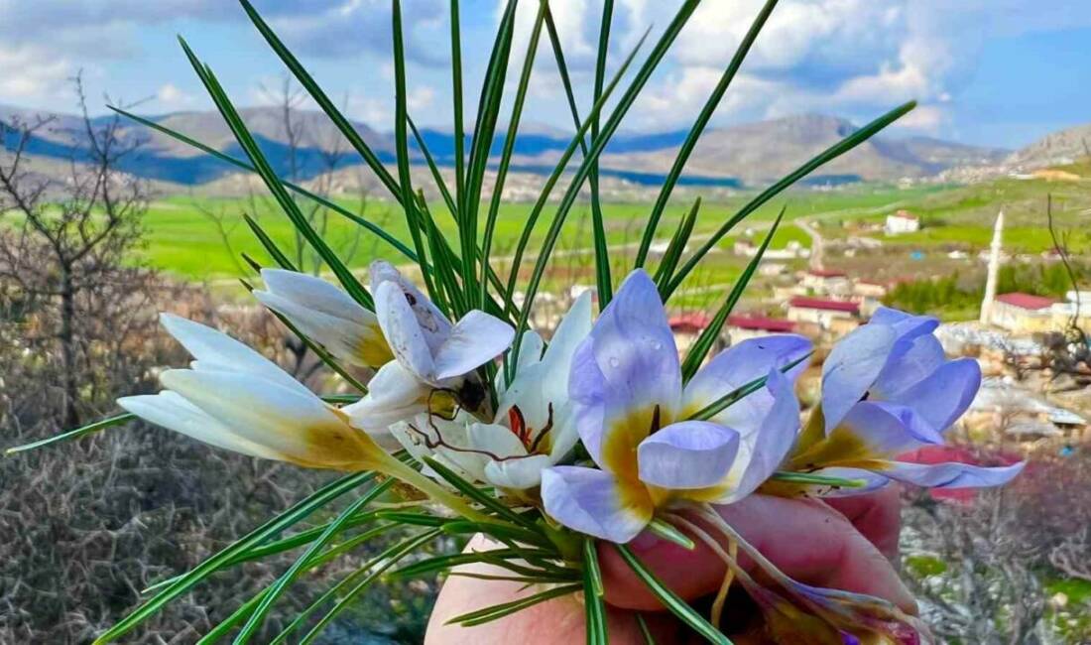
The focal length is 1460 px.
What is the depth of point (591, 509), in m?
0.283
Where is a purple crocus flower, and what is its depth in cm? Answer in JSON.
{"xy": [662, 420], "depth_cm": 30.1}
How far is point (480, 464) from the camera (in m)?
0.298
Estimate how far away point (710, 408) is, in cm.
30.1
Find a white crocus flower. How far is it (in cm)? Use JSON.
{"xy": [265, 412], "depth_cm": 28.2}
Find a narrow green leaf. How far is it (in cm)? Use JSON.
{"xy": [556, 176], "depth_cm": 33.5}
